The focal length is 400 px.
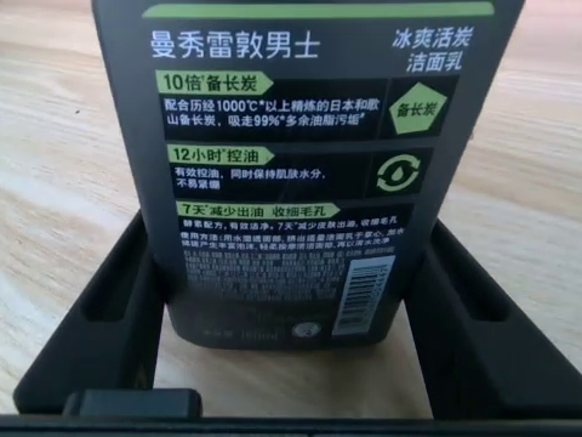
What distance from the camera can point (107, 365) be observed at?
0.065 metres

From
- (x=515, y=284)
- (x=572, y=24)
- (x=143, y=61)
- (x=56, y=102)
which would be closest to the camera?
(x=143, y=61)

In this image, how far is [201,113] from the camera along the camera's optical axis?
0.224ft

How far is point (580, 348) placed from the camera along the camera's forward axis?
129 millimetres

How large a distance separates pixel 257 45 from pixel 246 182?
26 millimetres

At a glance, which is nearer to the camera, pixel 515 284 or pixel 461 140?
pixel 461 140

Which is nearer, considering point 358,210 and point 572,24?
point 358,210

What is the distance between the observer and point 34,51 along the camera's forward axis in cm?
32.4

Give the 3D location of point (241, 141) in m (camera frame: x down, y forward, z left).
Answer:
(-0.014, 0.072, 0.009)

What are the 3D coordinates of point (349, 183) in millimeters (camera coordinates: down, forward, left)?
(-7, 80, -11)

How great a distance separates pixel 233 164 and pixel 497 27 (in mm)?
49

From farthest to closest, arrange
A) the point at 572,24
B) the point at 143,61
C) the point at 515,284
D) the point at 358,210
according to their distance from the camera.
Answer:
1. the point at 572,24
2. the point at 515,284
3. the point at 358,210
4. the point at 143,61

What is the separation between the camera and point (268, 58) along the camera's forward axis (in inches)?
2.48

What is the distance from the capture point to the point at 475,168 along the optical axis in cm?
19.0

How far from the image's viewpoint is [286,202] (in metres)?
0.081

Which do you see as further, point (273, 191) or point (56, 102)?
point (56, 102)

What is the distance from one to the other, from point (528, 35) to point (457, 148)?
28.1cm

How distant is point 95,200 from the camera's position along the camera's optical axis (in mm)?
180

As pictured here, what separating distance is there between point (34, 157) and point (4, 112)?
7.3cm

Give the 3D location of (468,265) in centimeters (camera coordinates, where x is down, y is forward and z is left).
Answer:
(1.1, 9.4, -4.0)

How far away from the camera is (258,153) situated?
7.3 cm

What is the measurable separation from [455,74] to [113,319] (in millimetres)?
79

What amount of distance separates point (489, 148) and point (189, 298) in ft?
0.551
